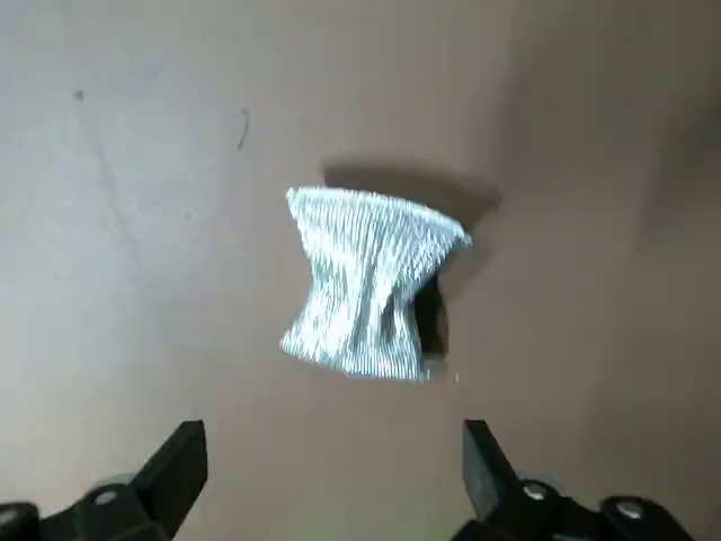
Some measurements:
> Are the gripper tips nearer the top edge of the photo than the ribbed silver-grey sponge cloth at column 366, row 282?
No.
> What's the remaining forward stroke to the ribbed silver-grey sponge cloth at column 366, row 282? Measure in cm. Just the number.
7.6
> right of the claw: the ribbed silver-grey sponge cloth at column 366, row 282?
Yes.
